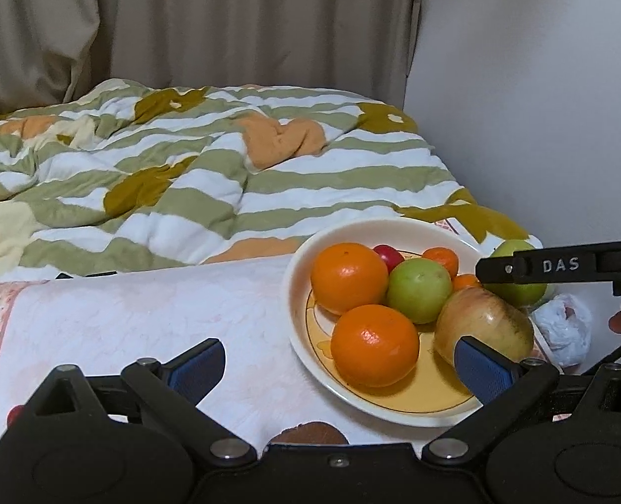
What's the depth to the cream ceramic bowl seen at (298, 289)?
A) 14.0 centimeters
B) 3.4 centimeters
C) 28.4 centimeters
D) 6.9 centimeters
C
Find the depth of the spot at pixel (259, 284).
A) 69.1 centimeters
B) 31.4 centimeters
B
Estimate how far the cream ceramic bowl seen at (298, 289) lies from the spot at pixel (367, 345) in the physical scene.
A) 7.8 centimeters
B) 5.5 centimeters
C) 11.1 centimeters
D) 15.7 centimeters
A
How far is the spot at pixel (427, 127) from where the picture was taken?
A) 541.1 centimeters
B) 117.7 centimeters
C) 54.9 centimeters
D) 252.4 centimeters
B
